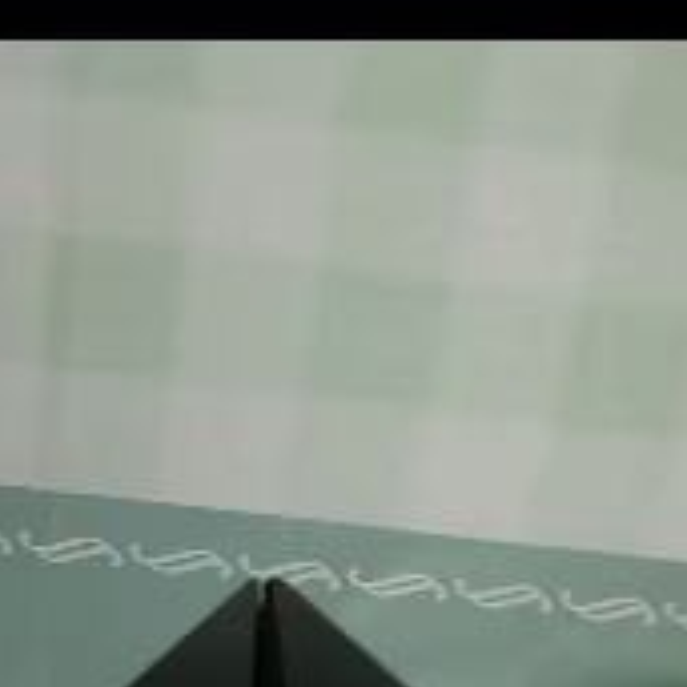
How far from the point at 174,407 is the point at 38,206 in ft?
0.247

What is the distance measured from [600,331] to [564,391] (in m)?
0.022

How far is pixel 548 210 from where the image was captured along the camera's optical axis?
29.6 cm

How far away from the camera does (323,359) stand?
0.297 metres

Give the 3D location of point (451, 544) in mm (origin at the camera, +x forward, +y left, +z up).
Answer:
(314, -37, -69)

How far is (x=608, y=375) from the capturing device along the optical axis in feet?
1.011

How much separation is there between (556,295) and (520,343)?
0.018 metres

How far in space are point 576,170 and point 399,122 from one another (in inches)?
2.21

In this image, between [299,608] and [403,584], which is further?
[403,584]

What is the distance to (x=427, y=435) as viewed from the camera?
0.305 metres

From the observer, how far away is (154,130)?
28.0 centimetres

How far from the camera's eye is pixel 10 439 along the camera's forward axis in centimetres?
29.0

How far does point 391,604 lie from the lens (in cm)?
31.5

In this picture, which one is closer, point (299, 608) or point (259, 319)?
point (299, 608)

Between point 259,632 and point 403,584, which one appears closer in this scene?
point 259,632

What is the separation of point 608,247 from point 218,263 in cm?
12.1

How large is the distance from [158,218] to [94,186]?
2.2 cm

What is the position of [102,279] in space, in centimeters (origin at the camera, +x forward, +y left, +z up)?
(28.6, 7.5, 2.0)

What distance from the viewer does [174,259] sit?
287 millimetres

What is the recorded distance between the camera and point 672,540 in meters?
0.321

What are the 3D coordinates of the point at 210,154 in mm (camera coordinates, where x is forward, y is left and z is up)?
(283, 40, 57)
